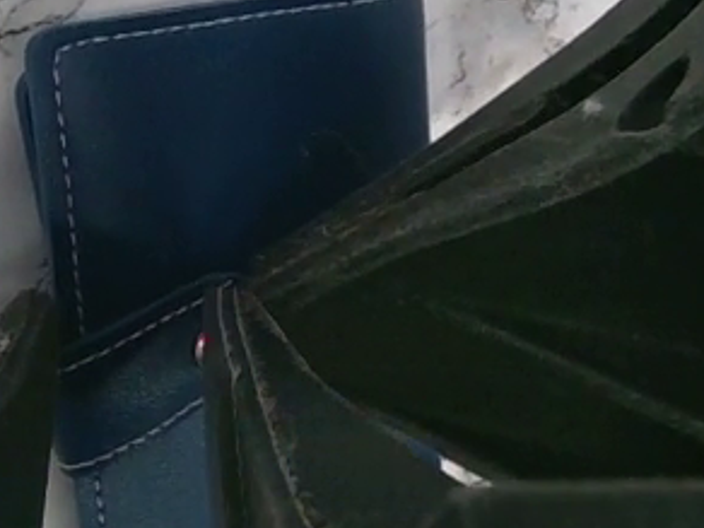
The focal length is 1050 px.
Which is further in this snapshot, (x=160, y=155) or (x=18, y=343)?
(x=160, y=155)

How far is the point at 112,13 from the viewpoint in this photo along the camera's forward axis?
15.6 centimetres

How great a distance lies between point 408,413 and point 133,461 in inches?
1.97

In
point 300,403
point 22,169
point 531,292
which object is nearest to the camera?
point 300,403

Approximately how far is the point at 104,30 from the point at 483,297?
0.067 meters

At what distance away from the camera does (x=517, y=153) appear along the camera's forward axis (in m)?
0.126

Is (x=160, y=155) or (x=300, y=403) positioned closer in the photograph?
(x=300, y=403)

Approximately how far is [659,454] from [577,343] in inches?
0.65

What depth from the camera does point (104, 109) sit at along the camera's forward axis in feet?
0.498

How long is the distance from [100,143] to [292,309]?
0.038 meters

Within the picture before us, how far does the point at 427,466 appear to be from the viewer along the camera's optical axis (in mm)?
89

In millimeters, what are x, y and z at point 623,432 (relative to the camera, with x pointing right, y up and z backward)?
(32, -20, -137)

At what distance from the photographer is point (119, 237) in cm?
15.9

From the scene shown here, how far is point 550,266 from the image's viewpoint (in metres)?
0.130

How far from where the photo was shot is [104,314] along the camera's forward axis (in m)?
0.162

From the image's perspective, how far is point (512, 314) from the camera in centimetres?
13.6

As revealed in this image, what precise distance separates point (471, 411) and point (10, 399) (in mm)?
67

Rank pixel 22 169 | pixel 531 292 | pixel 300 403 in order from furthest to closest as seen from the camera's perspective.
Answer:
pixel 22 169
pixel 531 292
pixel 300 403

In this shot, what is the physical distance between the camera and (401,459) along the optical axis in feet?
0.294

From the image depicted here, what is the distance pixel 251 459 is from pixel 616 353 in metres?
0.058

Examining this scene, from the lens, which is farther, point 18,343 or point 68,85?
point 68,85

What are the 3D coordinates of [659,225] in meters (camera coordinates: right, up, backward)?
(0.033, 0.005, -0.121)

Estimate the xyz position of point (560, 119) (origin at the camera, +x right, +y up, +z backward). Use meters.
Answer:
(0.023, 0.017, -0.124)
